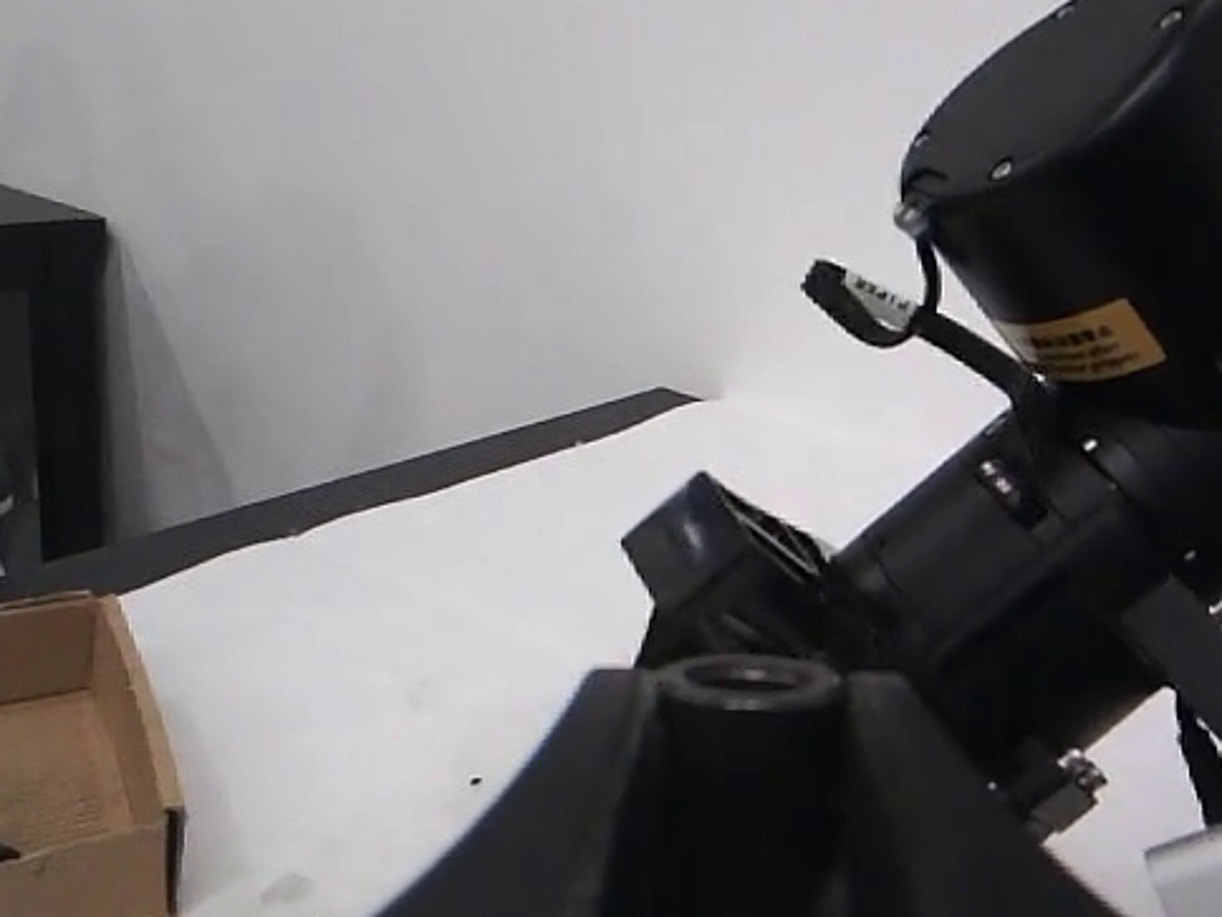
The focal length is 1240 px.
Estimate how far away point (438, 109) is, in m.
1.06
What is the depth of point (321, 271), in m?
1.20
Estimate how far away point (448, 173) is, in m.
1.07
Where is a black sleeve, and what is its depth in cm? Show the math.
Pixel: (738, 893)
Endpoints: (655, 867), (837, 874)
Size in the image = √((837 - 655)² + (874 - 867)²) = 182 px
Real size ≈ 1.6 cm
Distance = focal length × real size / size in the image = 1240 × 1.6 / 182 = 10.9 cm
